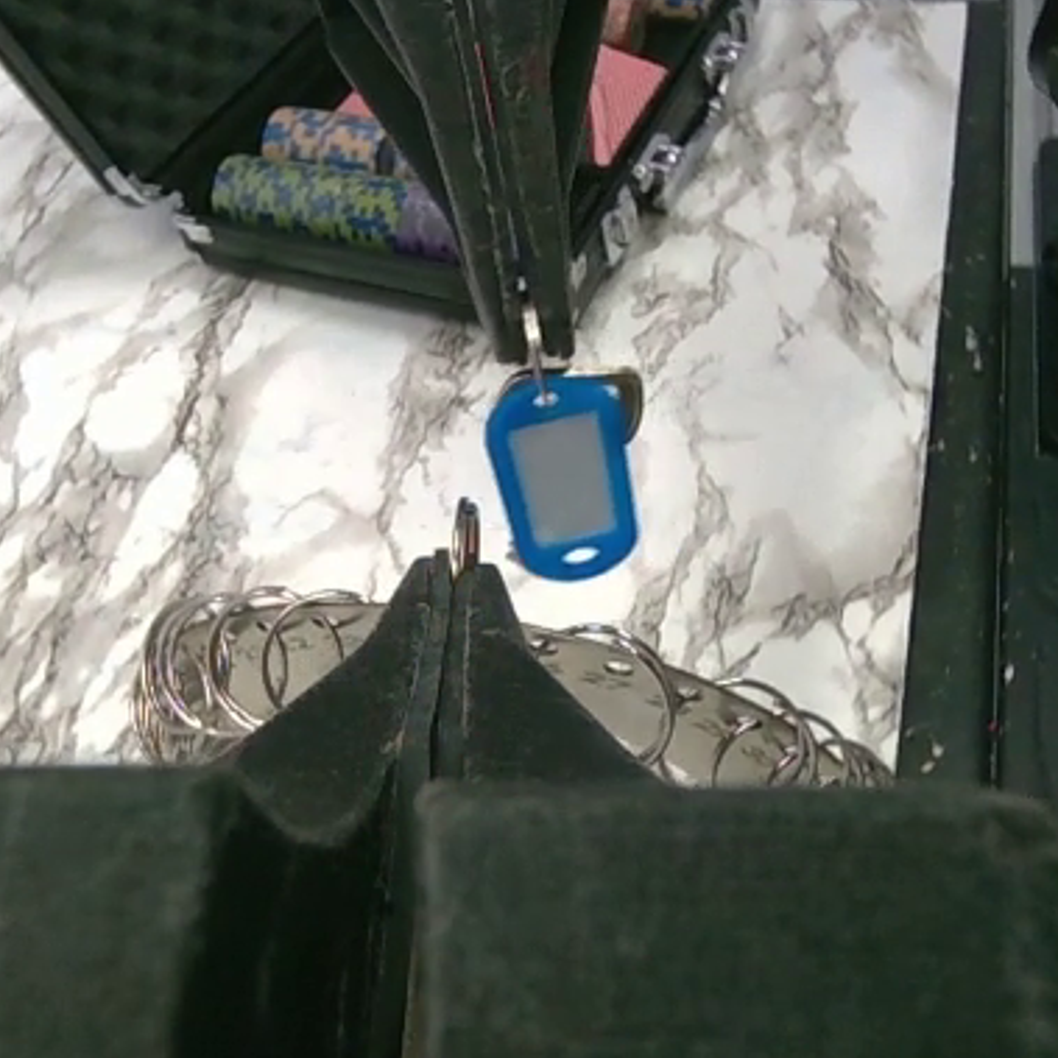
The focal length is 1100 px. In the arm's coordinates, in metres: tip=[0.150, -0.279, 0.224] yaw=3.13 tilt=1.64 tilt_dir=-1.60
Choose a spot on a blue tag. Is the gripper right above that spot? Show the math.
Blue tag: pixel (556, 442)
Going straight down, the gripper lands at: (593, 1042)
Offset right in the image ≈ 0.015 m, ignoring height (the point only appears left of the landing spot because of the viewpoint)
Offset up in the image ≈ 0.028 m
Image right, in the arm's axes = (cos(yaw), sin(yaw)) = (cos(3.13), sin(3.13)) = (-1.000, 0.012)
Image up, in the arm's axes = (-sin(yaw), cos(yaw)) = (-0.012, -1.000)
Move = offset right · image right + offset up · image up = 0.015 · (-1.000, 0.012) + 0.028 · (-0.012, -1.000) = (-0.015, -0.028) m
Goal = tip + move = (0.150, -0.279) + (-0.015, -0.028) = (0.135, -0.307) m
Distance to move = √((-0.015)² + (-0.028)²) = 0.032 m
Lined up (within 0.02 m)? 0.032 ≥ 0.02, so no
